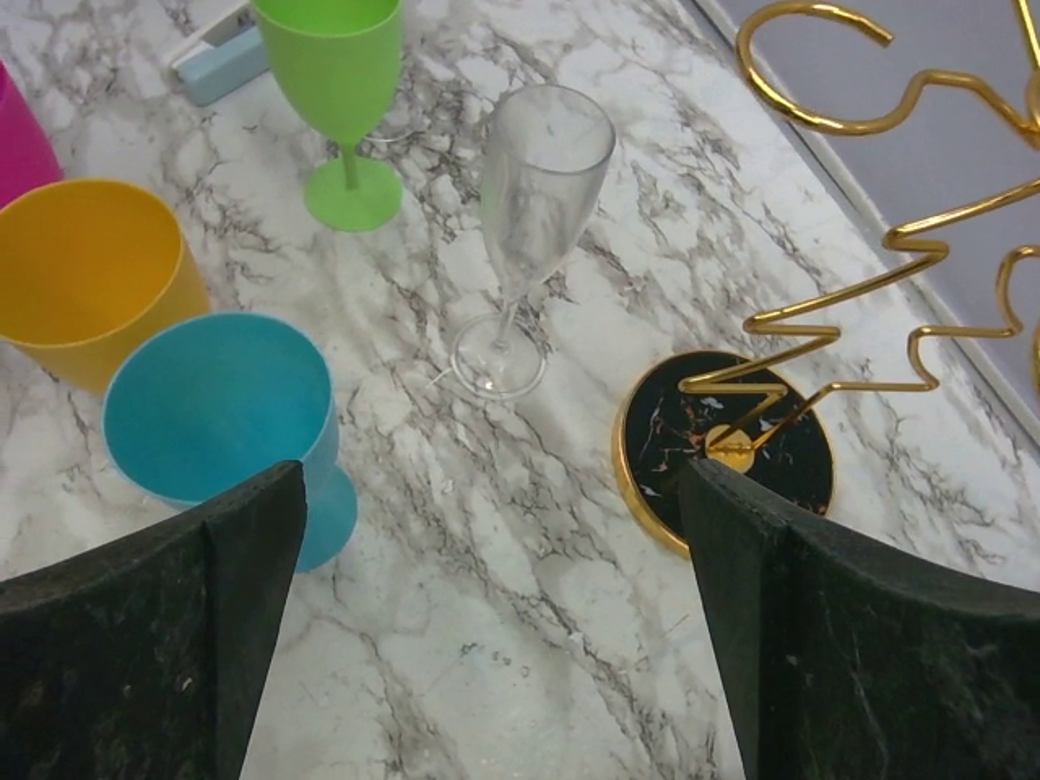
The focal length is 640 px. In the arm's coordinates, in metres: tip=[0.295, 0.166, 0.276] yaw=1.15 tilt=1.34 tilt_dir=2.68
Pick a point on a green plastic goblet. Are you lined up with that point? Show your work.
Green plastic goblet: pixel (333, 49)
Where the gripper would land, going straight down: (436, 617)
Offset right in the image ≈ -0.077 m
Offset up in the image ≈ 0.271 m
Image right, in the arm's axes = (cos(yaw), sin(yaw)) = (cos(1.15), sin(1.15)) = (0.408, 0.913)
Image up, in the arm's axes = (-sin(yaw), cos(yaw)) = (-0.913, 0.408)
Move = offset right * image right + offset up * image up = -0.077 * (0.408, 0.913) + 0.271 * (-0.913, 0.408) = (-0.279, 0.040) m
New position = tip + move = (0.295, 0.166) + (-0.279, 0.040) = (0.016, 0.206) m
Distance to move = sqrt((-0.279)^2 + 0.040^2) = 0.282 m
Lined up (within 0.02 m)? 0.282 >= 0.02, so no
